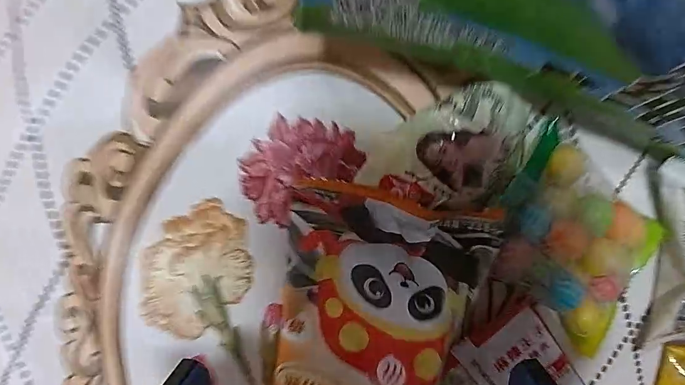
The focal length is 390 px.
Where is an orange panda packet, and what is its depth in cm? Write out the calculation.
Position in the image: (384, 274)
Endpoints: (282, 312), (455, 340)
Apparent size = sqrt((455 - 282)^2 + (340 - 312)^2) = 175 px
Real size ≈ 5.5 cm
Distance = focal length * real size / apparent size = 390 * 5.5 / 175 = 12.3 cm
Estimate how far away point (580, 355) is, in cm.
12.6
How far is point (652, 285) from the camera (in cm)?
12.9
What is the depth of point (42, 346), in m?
0.12
